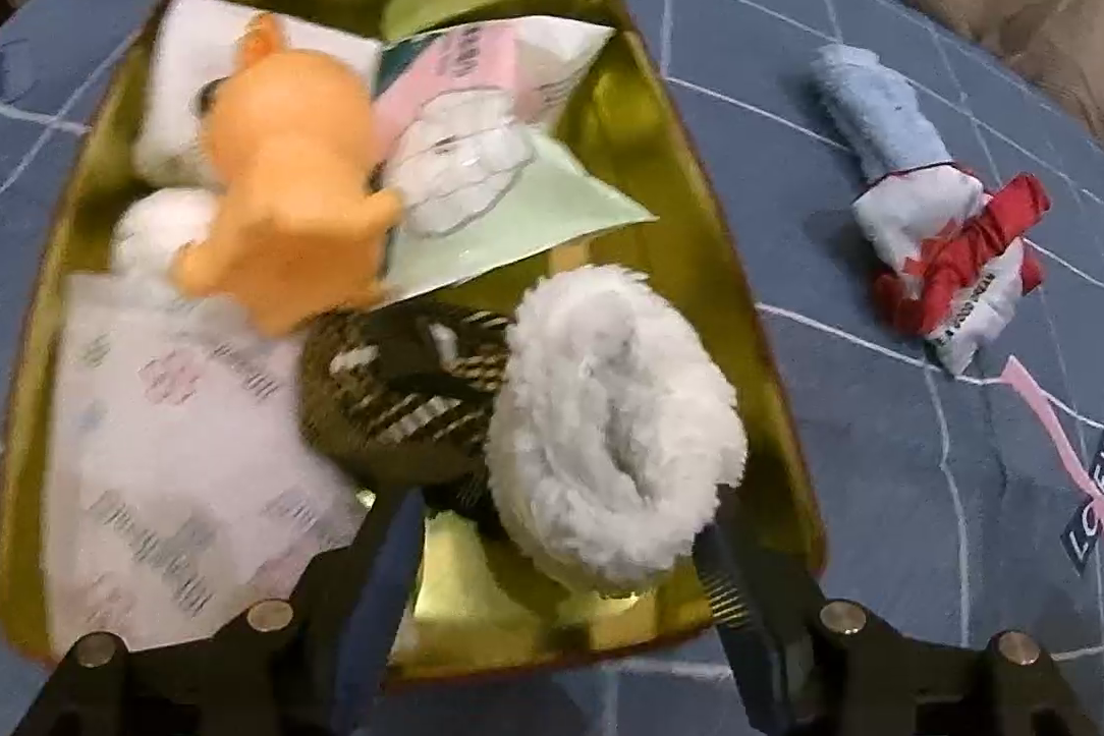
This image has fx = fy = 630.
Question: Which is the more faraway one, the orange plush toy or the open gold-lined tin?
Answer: the open gold-lined tin

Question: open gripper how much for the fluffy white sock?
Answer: approx. 4.7 centimeters

